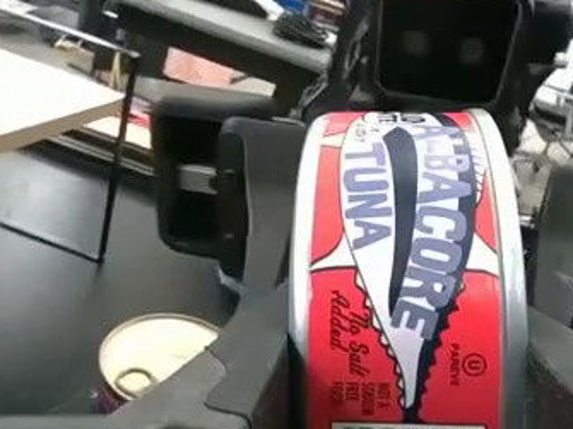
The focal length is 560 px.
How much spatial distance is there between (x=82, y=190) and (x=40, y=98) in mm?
228

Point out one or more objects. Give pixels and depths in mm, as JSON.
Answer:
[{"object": "red can", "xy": [409, 287], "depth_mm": 80}]

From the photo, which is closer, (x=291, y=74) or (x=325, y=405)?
(x=325, y=405)

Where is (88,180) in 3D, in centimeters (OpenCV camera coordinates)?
(-21.0, -3.7, 61.1)

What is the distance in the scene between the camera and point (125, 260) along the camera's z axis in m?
0.496

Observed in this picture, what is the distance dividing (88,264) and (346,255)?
0.432m

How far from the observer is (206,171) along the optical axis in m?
0.199

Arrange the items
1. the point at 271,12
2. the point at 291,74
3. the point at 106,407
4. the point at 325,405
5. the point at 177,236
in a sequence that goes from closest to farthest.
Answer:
the point at 325,405, the point at 177,236, the point at 106,407, the point at 291,74, the point at 271,12

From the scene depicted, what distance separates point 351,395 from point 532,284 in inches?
3.03

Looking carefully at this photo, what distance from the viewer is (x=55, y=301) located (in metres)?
0.425

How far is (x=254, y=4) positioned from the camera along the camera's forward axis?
3.611 feet

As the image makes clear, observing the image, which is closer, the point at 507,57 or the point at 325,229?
the point at 325,229

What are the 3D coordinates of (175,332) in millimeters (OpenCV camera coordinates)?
(-69, 75, 360)

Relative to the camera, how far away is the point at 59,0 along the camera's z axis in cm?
421.5

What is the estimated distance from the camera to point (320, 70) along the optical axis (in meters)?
0.877

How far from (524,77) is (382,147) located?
105 millimetres

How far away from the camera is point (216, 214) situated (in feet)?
0.628

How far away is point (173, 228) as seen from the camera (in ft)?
0.683
